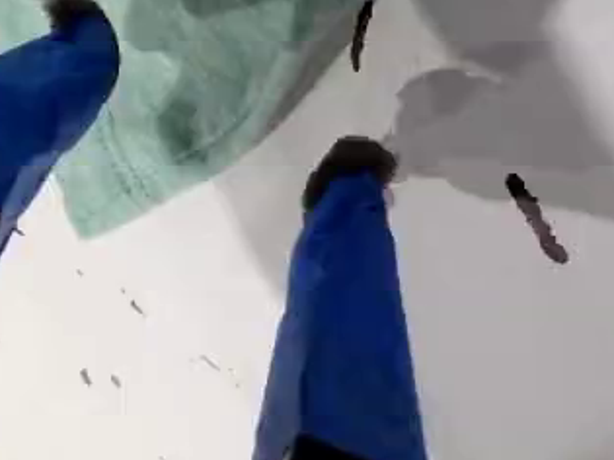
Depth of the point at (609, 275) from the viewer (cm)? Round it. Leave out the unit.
14
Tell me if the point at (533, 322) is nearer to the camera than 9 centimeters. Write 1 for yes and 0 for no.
0
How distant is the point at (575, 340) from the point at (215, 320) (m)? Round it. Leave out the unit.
0.08
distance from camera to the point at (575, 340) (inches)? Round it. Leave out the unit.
6
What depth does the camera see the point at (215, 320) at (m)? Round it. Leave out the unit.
0.20
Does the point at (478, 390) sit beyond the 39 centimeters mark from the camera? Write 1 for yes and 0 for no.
0
